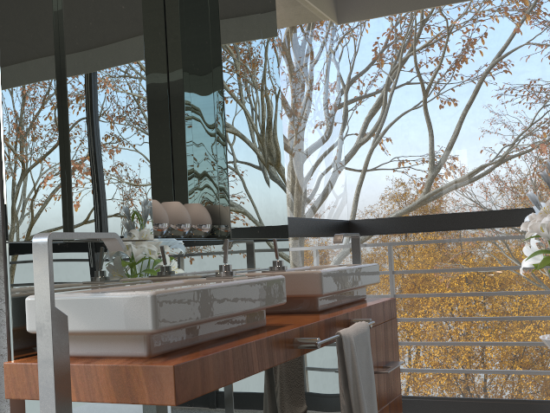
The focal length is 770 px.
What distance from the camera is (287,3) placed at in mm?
8029

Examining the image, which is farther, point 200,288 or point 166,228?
point 166,228

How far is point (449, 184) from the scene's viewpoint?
16.3 meters

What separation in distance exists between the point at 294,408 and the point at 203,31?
57.7 inches

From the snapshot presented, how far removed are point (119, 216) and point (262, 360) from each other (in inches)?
23.7

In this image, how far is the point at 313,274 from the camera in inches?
102

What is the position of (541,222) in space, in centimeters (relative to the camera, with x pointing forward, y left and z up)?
(338, -115, -7)

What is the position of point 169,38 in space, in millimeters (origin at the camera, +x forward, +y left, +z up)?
(2983, 410, 650)

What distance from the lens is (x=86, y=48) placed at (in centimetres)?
210

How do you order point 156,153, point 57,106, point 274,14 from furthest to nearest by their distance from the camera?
point 274,14 > point 156,153 > point 57,106

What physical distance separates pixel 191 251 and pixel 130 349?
939mm

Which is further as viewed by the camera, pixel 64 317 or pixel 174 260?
pixel 174 260

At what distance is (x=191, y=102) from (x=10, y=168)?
1.21m

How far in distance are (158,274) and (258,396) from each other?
570 millimetres

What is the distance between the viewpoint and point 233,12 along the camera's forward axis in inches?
119

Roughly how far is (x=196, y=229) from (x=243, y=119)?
53cm

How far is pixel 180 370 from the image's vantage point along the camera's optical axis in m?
1.56

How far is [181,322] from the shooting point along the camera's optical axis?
170cm

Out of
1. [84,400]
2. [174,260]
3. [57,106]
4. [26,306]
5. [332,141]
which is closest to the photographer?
[84,400]

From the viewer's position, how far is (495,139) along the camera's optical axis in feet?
19.9

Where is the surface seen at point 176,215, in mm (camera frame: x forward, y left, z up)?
(2615, 338, -30)

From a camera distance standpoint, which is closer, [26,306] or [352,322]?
[26,306]

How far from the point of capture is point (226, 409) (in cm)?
184
